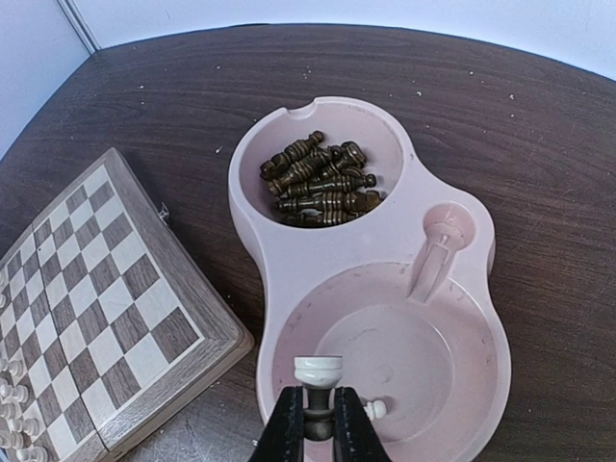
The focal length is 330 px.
Q: What distance separates point (172, 346) from the camera?
A: 20.2 cm
Q: Does point (270, 96) lie farther from the camera than point (59, 328)?
A: yes
Q: How far back from point (467, 416) is point (409, 354) along the optical axis?
A: 4.7 cm
Q: Give the depth of point (566, 266) relative to the camera.
A: 20.7 cm
Q: Please tell me the depth of point (436, 17) as seen from the camera.
A: 39.4 cm
